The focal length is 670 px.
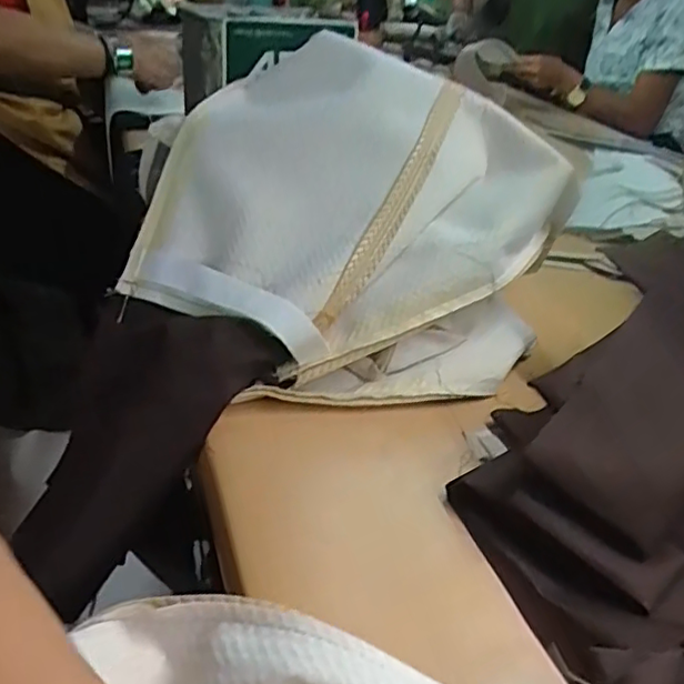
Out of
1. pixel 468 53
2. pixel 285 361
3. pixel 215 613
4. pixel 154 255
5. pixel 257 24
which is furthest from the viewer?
pixel 468 53

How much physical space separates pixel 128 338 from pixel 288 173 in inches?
7.20

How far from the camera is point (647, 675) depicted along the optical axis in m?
0.258

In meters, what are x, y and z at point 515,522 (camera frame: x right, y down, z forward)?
(0.099, 0.103, 0.380)

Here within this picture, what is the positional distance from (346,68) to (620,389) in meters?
0.335

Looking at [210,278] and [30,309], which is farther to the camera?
[30,309]

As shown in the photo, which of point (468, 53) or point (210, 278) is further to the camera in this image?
point (468, 53)

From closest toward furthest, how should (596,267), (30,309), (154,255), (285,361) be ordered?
(285,361)
(154,255)
(596,267)
(30,309)

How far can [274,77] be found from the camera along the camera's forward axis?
23.12 inches

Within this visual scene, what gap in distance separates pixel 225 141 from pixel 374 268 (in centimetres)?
16.9

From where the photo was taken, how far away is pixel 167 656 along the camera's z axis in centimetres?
30.9

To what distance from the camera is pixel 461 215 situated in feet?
1.757

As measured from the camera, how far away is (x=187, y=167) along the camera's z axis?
561 mm

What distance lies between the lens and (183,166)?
56.0 cm

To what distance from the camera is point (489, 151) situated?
22.60 inches

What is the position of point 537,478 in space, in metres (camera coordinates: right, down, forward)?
(0.112, 0.078, 0.382)

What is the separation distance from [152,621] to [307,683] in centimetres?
9.0

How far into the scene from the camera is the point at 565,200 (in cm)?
55.5

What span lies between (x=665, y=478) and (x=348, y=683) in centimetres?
22.3

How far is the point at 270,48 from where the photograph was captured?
2.025 ft

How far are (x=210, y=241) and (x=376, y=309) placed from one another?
0.477 ft

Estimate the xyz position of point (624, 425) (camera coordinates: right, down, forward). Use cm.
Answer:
(16.8, 5.0, 39.8)

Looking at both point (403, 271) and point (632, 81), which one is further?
point (632, 81)
